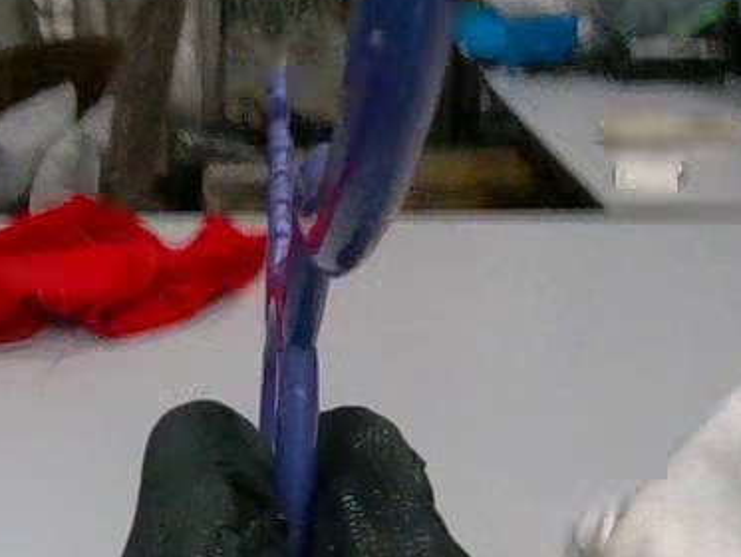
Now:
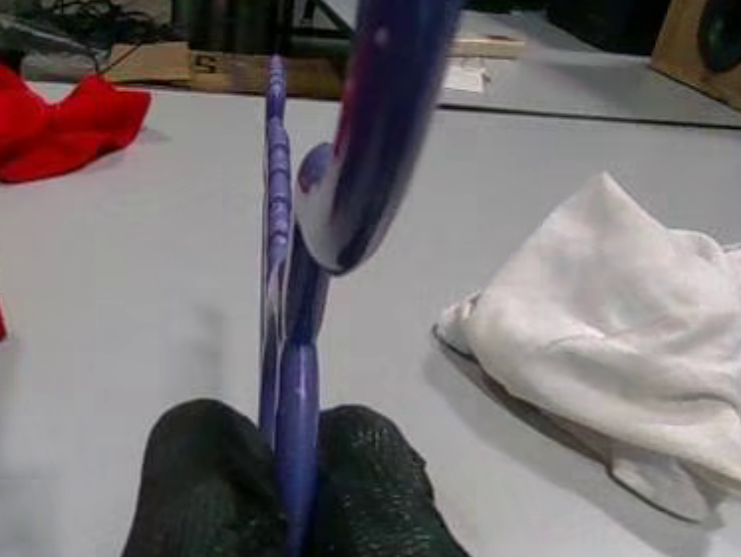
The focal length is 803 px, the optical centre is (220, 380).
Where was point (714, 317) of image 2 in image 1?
out of view
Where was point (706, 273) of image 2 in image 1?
out of view
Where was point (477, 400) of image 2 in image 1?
out of view
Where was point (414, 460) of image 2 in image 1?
on the gripper
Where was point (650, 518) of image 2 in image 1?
out of view
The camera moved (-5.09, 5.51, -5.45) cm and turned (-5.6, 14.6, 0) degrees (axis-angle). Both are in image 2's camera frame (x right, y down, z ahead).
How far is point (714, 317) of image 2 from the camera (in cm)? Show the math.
Same point in image 1: out of view, so can't triangulate
Depth ≈ 30.4 cm
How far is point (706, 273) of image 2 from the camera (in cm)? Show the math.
Same point in image 1: out of view, so can't triangulate
Depth ≈ 32.2 cm
